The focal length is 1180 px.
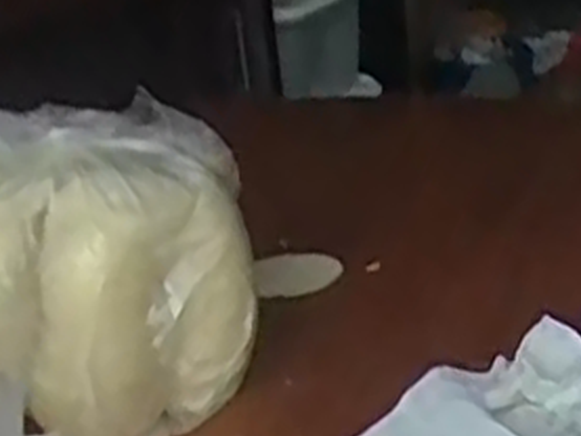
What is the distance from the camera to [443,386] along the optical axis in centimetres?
49.6

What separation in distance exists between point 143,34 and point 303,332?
3.040 feet

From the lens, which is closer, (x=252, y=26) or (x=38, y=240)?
(x=38, y=240)

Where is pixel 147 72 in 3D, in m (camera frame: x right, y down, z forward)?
(-0.173, -0.178, 1.461)

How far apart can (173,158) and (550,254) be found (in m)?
0.254

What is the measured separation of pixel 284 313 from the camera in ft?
1.944

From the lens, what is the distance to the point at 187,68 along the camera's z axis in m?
1.472

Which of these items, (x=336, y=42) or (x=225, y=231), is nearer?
(x=225, y=231)

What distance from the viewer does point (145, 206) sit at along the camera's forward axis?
49.3cm

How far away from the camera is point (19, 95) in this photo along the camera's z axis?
57.40 inches

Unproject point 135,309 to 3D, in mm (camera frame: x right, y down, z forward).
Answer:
(-63, 38, 492)

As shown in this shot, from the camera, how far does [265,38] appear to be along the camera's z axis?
5.148 feet

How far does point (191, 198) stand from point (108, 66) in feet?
3.199

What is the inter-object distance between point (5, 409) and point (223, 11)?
43.63 inches

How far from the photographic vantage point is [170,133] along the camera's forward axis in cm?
55.8

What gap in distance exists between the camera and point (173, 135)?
557 millimetres

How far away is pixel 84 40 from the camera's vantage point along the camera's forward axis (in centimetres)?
144.4

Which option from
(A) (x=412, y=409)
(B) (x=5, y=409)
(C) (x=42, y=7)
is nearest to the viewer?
(B) (x=5, y=409)

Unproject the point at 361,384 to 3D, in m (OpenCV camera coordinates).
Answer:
(0.033, 0.077, 0.545)

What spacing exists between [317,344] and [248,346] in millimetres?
61

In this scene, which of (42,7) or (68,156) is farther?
(42,7)

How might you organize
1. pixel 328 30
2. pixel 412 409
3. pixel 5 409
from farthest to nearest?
pixel 328 30 → pixel 412 409 → pixel 5 409

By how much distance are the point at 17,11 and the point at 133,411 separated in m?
0.998
